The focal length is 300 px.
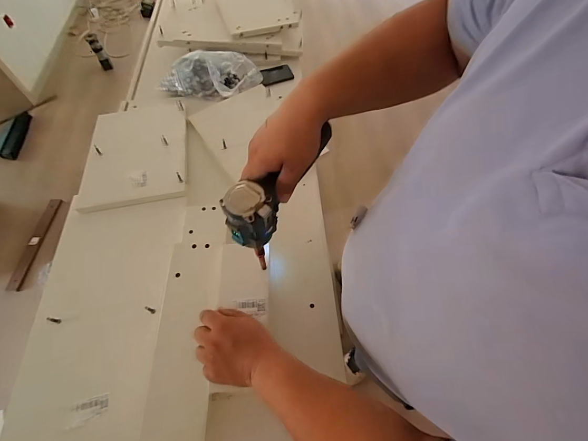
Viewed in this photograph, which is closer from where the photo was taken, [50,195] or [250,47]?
[250,47]

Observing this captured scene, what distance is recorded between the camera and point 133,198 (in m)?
0.736

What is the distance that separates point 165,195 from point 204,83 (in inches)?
16.75

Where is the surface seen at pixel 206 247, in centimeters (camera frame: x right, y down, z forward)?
(-17.5, 5.3, 60.3)

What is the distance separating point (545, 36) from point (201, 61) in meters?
0.896

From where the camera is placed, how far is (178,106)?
2.934 ft

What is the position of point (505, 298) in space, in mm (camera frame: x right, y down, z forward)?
(133, 49, 189)

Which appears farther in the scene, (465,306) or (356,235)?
(356,235)

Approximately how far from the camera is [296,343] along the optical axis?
66.2 cm

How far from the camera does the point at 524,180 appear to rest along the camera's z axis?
0.193 m

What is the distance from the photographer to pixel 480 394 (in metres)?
0.204

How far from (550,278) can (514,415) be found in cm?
8.3

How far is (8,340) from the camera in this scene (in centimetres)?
159.9

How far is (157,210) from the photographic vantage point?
2.400 ft

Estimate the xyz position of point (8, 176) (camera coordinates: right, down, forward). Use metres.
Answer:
(-1.947, -0.297, 2.054)

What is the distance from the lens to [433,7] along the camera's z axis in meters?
0.364

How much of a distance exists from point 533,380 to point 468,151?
0.158 m

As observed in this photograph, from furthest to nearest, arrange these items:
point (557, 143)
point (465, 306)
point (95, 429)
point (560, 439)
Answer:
1. point (95, 429)
2. point (465, 306)
3. point (557, 143)
4. point (560, 439)

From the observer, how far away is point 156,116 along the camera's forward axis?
901 millimetres

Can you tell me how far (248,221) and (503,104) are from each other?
26.2cm

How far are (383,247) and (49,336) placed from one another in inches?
26.30

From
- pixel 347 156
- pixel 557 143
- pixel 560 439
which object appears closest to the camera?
pixel 560 439
